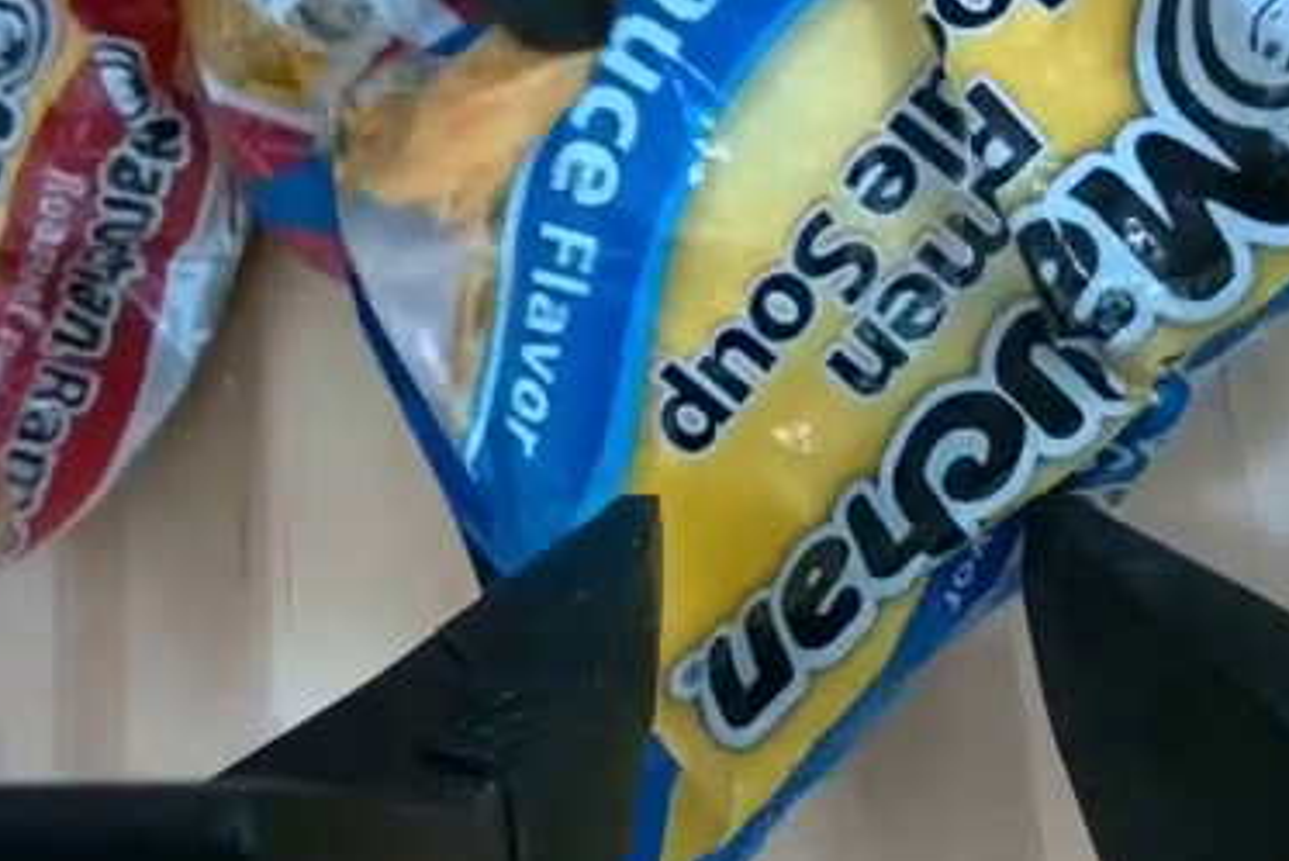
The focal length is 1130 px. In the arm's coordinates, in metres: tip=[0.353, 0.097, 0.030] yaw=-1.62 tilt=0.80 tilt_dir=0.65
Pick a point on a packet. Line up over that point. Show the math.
Packet: at (15, 226)
Spot straight below the gripper: (875, 562)
Offset right in the image ≈ -0.131 m
Offset up in the image ≈ 0.053 m
Image right, in the arm's axes = (cos(yaw), sin(yaw)) = (cos(-1.62), sin(-1.62)) = (-0.049, -0.999)
Image up, in the arm's axes = (-sin(yaw), cos(yaw)) = (0.999, -0.049)
Move = offset right × image right + offset up × image up = -0.131 × (-0.049, -0.999) + 0.053 × (0.999, -0.049) = (0.059, 0.128) m
Target = tip + move = (0.353, 0.097) + (0.059, 0.128) = (0.412, 0.225) m
Length of the move = √(0.059² + 0.128²) = 0.141 m
Lined up already (within 0.02 m)? 0.141 ≥ 0.02, so no
